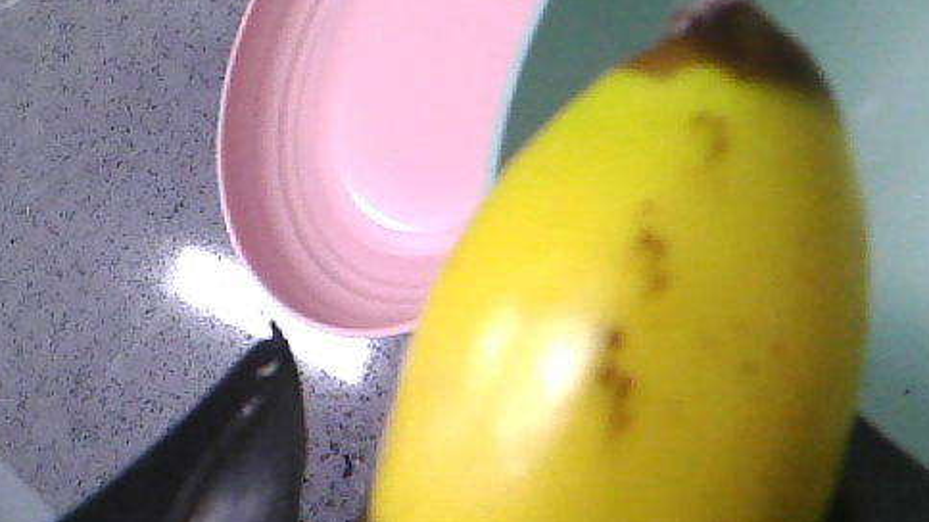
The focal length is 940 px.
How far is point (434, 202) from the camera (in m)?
0.32
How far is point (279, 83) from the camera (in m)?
0.39
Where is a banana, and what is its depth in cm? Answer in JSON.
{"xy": [622, 413], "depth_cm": 6.8}
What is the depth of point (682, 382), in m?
0.07
